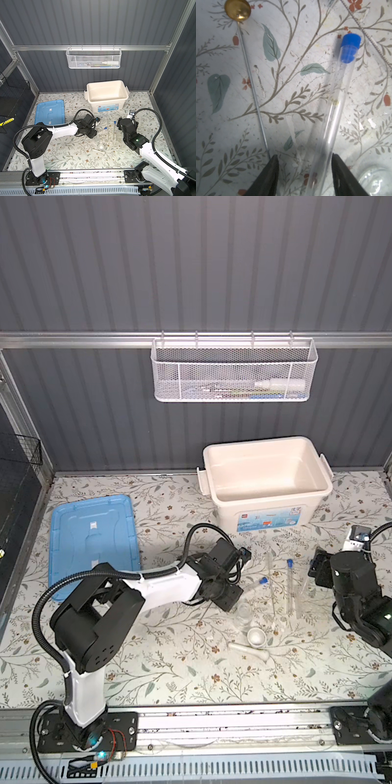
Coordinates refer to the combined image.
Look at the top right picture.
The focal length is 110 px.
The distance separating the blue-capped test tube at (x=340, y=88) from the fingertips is 7.0cm.
